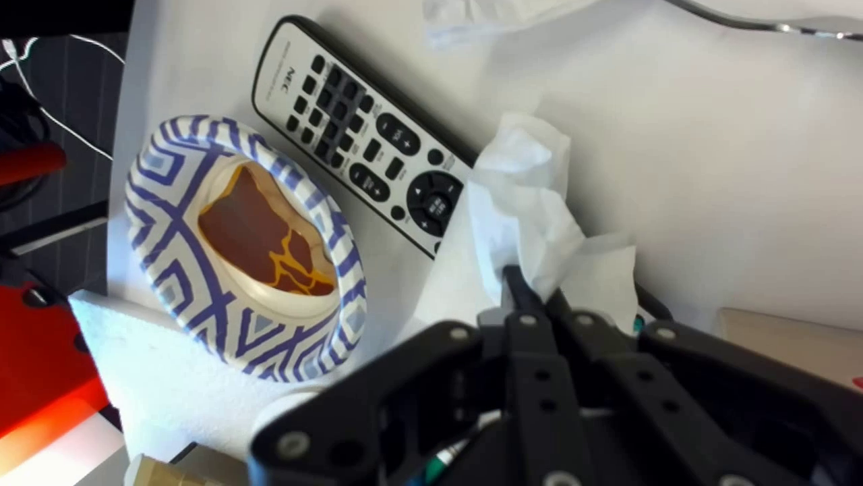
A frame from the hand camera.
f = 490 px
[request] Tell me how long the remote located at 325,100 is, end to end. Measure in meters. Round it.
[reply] 0.10 m
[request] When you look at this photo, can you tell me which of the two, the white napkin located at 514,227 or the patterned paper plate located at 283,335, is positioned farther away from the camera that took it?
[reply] the patterned paper plate
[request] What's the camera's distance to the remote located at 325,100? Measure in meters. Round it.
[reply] 0.20 m
